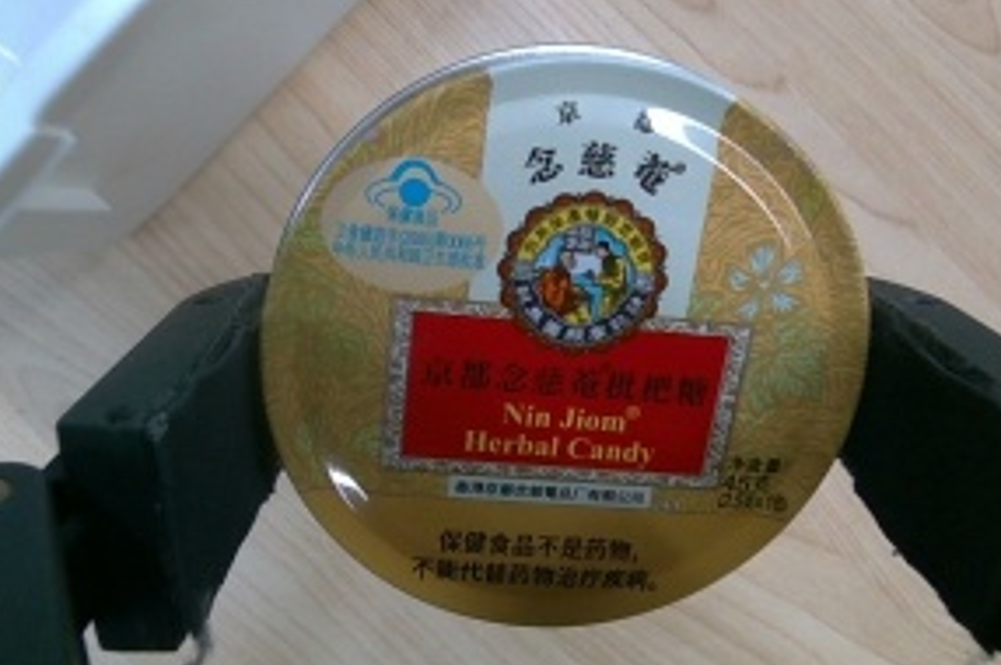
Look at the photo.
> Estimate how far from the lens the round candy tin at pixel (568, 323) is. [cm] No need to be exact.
7cm
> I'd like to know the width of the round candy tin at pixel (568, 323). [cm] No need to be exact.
6cm
